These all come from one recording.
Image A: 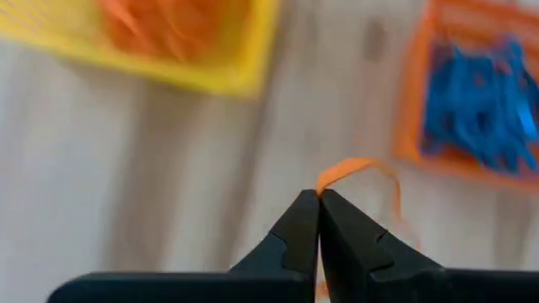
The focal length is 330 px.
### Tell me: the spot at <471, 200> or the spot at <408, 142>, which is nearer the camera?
the spot at <408, 142>

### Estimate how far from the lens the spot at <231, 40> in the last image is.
approx. 22.7 centimeters

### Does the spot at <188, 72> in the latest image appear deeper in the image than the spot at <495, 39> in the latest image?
no

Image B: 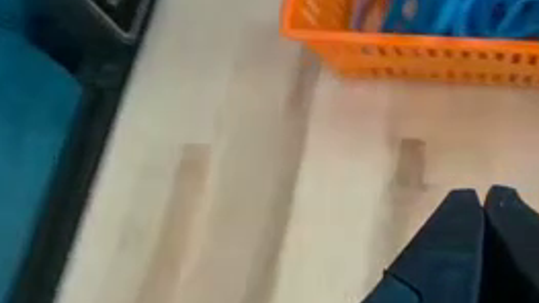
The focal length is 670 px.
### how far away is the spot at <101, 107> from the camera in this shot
approx. 34.7 centimeters

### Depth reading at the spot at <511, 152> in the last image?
approx. 28.6 centimeters

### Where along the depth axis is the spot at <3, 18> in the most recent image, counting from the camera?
approx. 52.3 centimeters

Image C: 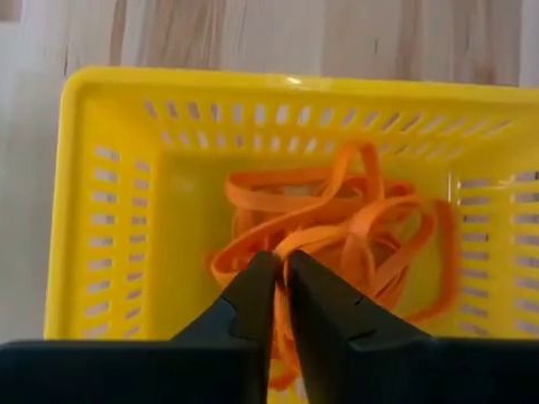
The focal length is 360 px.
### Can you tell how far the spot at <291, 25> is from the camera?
approx. 15.8 centimeters

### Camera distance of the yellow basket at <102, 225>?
approx. 11.0 centimeters

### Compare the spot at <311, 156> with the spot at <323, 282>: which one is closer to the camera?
the spot at <323, 282>

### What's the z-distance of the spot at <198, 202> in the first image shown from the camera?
approx. 21.8 centimeters

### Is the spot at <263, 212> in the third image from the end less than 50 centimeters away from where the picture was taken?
yes

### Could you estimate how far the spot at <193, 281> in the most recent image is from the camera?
approx. 14.7 centimeters

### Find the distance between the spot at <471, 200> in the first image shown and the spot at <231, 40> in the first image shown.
approx. 20.7 centimeters

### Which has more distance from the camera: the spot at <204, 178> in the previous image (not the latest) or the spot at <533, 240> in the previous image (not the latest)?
the spot at <204, 178> in the previous image (not the latest)

